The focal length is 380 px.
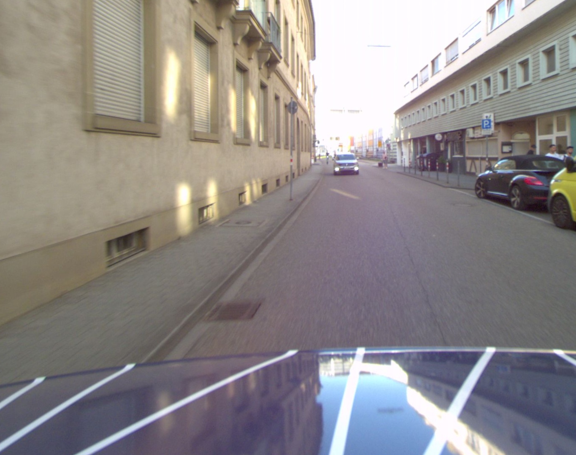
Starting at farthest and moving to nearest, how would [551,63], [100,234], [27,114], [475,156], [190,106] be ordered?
[475,156] > [551,63] > [190,106] > [100,234] > [27,114]

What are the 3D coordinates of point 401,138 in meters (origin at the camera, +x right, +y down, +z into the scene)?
(12.87, -9.83, 40.57)

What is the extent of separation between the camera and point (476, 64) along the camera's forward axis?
1808cm

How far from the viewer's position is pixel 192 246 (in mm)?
7272

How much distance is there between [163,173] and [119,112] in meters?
1.23

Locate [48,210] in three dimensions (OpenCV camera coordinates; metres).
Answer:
(-2.29, -0.23, 4.37)

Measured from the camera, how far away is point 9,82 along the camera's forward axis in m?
3.76

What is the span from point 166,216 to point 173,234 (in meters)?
0.37

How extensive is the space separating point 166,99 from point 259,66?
21.7 ft

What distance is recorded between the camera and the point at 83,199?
4.84m

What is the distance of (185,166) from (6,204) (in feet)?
11.6

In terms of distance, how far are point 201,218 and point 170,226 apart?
1.96 meters

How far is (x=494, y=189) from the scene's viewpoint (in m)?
10.6

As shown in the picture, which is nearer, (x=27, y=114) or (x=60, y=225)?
(x=27, y=114)

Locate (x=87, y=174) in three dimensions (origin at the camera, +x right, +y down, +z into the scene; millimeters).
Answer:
(-2198, -657, 4853)

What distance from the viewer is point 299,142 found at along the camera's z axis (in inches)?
1039

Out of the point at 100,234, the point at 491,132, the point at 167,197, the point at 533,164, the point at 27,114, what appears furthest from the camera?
the point at 491,132

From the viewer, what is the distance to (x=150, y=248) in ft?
20.7

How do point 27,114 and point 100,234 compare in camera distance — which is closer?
point 27,114

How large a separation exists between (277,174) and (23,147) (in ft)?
40.9

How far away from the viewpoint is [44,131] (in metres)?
4.20

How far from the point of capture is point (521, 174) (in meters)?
9.17

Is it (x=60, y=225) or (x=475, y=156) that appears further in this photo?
(x=475, y=156)
